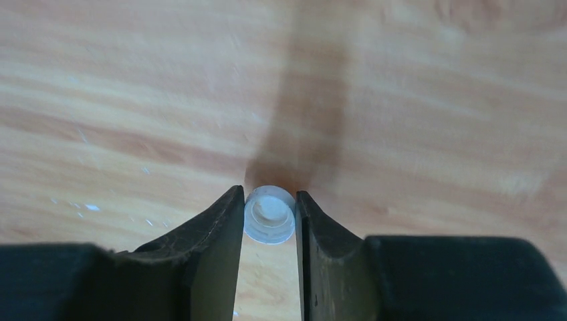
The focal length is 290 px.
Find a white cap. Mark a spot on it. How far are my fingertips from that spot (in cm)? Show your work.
Where the fingertips would meet: pixel (269, 193), depth: about 14.9 cm
White cap: pixel (270, 203), depth: about 15.0 cm
Ahead = object depth - fingertip depth = 15.0 - 14.9 = 0.1 cm
Right of the fingertips: about 0.1 cm
Down from the fingertips: about 0.5 cm
Distance = sqrt(ahead^2 + right^2 + down^2) = sqrt(0.1^2 + 0.1^2 + 0.5^2) = 0.5 cm
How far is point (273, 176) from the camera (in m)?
0.15
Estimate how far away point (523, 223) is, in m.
0.15
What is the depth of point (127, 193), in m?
0.17
